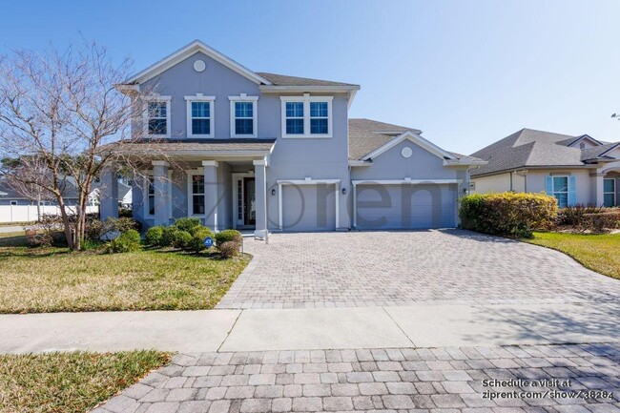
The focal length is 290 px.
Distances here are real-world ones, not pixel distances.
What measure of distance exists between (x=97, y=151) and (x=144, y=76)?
255 inches

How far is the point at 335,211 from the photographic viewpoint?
14680 millimetres

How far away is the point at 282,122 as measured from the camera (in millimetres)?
14305

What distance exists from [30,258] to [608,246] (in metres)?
18.6

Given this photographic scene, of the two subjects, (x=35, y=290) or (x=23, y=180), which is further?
(x=23, y=180)

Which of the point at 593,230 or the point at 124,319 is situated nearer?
the point at 124,319

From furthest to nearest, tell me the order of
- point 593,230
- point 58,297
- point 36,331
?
point 593,230 > point 58,297 > point 36,331

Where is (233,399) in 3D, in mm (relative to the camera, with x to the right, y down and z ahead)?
(-689, 1728, 2613)

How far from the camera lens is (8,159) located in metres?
9.22

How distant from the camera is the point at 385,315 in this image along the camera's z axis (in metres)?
4.46

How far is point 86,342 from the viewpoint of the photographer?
144 inches

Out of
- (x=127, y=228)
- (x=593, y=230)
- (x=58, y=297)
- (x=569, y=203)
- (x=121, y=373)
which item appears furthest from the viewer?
(x=569, y=203)

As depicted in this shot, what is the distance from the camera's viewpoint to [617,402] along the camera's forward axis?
258cm

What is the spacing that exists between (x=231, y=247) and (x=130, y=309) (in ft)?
12.8

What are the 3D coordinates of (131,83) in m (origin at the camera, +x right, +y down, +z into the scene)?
(-8.36, -5.75, 13.61)

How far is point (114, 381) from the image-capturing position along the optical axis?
2.87 metres

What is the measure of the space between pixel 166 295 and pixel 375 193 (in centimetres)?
1189

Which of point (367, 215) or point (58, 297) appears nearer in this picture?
point (58, 297)

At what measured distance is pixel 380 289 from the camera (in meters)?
5.72

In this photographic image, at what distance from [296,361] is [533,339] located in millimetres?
3023

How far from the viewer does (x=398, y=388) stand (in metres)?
2.75

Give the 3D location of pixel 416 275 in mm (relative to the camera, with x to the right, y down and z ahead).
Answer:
(2470, 1595, 6766)

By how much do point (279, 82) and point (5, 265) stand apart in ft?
40.3
